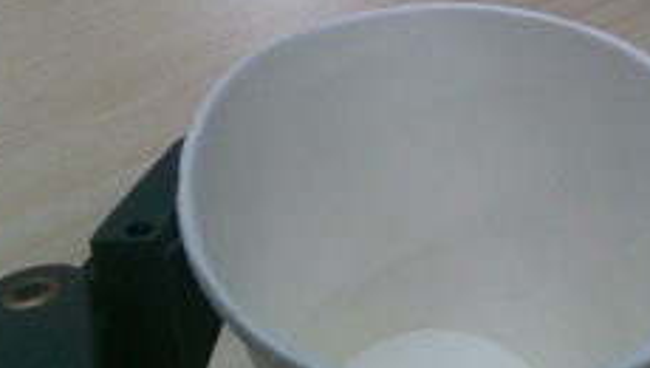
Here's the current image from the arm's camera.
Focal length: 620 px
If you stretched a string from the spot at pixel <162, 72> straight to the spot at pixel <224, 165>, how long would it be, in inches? The straight-line distance between the spot at pixel <162, 72> and the spot at pixel <224, 165> is 5.3 inches.
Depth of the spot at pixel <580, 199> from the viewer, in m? The depth of the spot at pixel <580, 199> is 0.091 metres.
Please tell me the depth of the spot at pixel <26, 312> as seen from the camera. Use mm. From the viewpoint of this photo, the spot at pixel <26, 312> is 66 millimetres away.
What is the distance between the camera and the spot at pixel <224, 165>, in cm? The range from the camera to the spot at pixel <224, 165> is 8.4 centimetres.
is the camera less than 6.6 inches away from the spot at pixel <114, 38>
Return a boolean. False
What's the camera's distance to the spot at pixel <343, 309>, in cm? The spot at pixel <343, 309> sits 11.7 centimetres from the camera.
